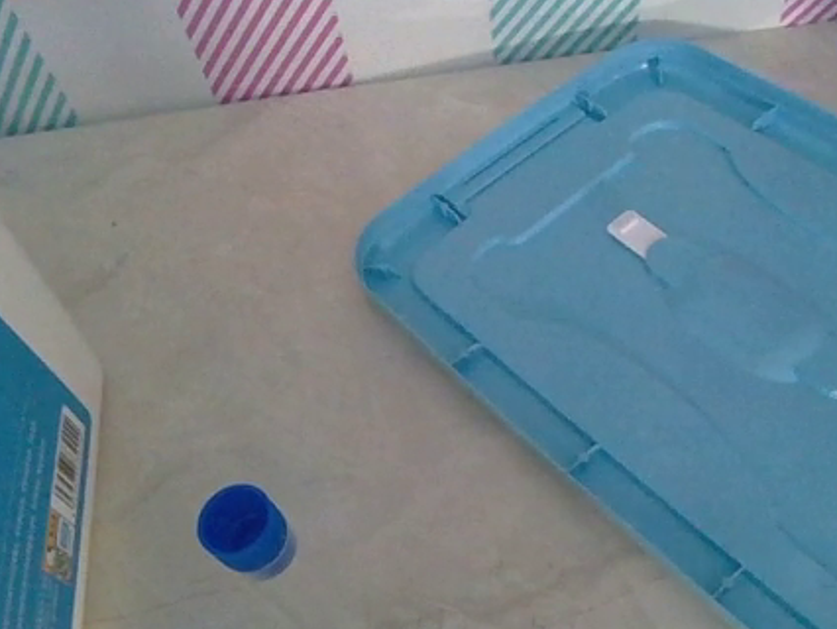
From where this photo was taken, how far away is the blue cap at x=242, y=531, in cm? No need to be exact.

15 cm.

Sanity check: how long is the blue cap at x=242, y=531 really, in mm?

21 mm.

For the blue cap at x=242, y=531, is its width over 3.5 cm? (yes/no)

No.

